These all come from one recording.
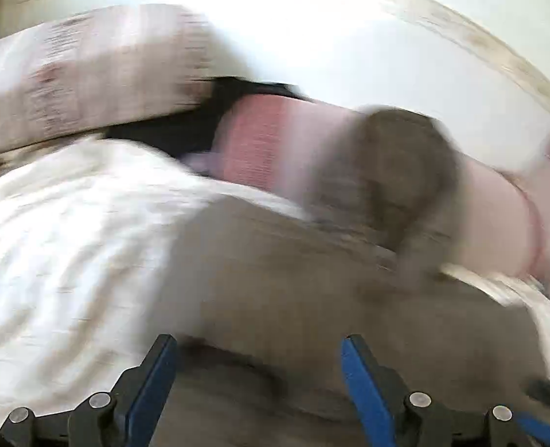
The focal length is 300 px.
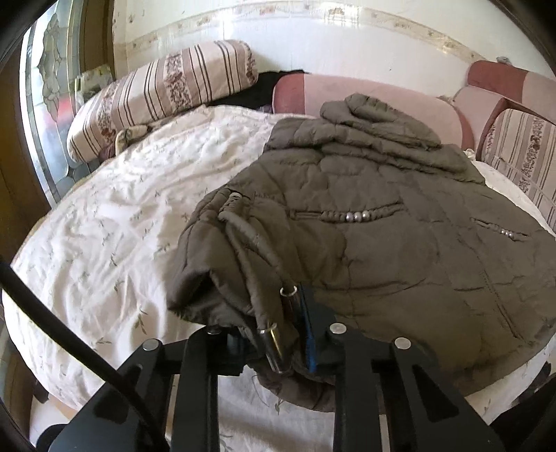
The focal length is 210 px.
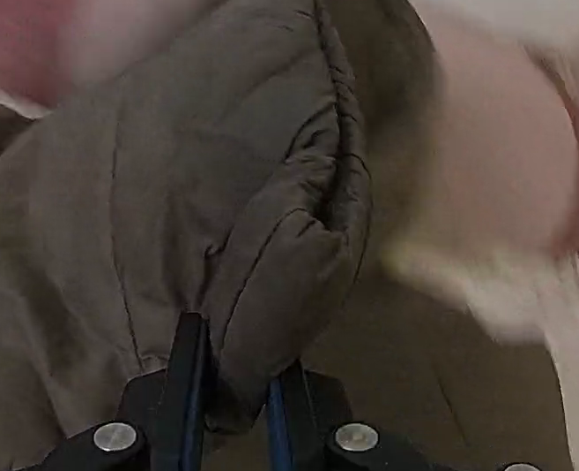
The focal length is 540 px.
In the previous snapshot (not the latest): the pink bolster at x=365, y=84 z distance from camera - 22 inches
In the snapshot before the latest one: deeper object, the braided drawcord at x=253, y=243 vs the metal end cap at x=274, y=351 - The braided drawcord
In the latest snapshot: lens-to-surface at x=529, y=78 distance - 27 inches
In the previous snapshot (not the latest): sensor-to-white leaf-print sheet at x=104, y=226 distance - 9 inches
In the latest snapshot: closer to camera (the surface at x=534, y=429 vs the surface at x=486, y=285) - The surface at x=534, y=429
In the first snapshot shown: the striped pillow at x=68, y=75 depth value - 14 inches
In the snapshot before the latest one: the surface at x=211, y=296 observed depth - 4 inches
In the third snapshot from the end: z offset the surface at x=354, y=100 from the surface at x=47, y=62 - 14 inches
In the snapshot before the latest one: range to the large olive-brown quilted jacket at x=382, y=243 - 7 inches
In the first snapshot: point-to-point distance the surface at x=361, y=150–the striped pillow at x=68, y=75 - 18 inches
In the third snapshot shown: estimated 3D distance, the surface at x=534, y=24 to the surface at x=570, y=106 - 7 inches
